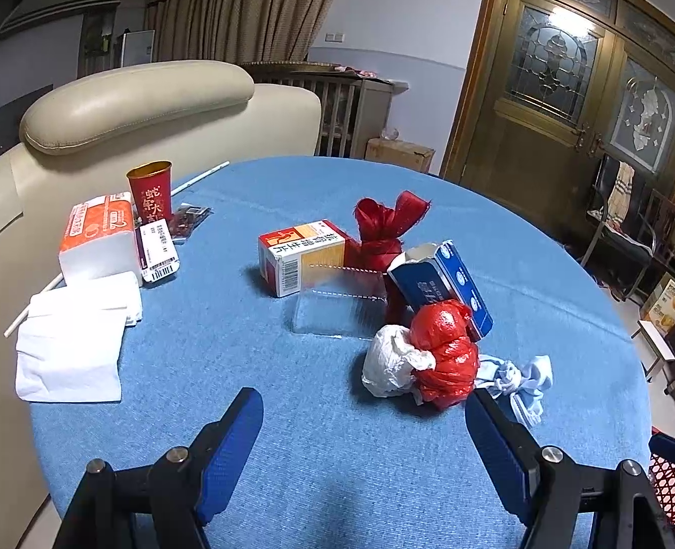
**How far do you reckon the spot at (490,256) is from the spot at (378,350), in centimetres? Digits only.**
31.2

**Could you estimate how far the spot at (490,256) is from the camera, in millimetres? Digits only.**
428

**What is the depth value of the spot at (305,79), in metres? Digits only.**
1.845

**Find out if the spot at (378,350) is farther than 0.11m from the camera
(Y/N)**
Y.

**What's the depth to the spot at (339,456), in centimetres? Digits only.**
17.7

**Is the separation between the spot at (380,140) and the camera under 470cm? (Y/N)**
Y.

